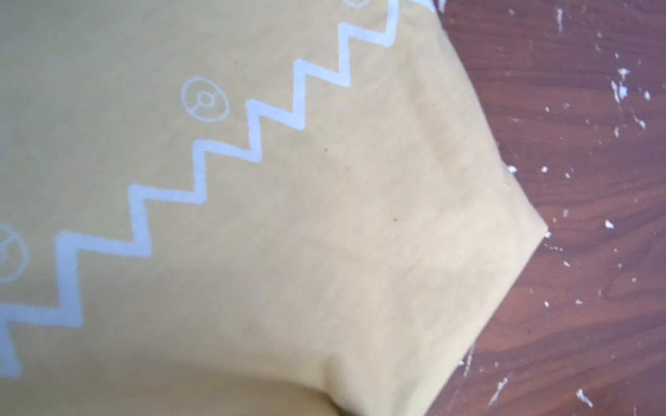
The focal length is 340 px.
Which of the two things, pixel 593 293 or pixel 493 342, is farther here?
pixel 593 293

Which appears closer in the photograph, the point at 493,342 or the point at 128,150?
the point at 128,150

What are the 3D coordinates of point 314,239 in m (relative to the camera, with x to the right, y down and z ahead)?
(-0.006, 0.010, 0.107)

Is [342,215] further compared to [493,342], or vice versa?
[493,342]

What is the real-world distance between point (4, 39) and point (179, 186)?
0.049 meters

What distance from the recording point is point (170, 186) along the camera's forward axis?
96 mm

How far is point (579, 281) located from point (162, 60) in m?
0.205

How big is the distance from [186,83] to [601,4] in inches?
7.92

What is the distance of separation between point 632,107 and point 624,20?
0.043m

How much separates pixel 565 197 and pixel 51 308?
205 mm

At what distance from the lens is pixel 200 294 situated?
9.7 cm

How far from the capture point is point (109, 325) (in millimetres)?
90

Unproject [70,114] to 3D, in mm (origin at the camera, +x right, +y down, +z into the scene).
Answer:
(-66, -22, 89)

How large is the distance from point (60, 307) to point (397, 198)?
99 mm

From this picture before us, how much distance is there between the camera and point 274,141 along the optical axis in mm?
105

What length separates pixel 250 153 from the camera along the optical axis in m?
0.103

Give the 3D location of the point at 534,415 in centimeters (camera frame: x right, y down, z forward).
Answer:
(10.0, 9.7, 16.5)

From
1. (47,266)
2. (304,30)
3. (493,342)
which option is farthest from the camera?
(493,342)

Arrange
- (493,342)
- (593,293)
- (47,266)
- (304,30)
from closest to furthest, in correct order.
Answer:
(47,266)
(304,30)
(493,342)
(593,293)

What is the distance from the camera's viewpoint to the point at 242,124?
0.103 metres

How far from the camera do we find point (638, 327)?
19.9cm

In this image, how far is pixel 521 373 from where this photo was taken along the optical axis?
16.0cm

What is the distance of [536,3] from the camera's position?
0.511ft
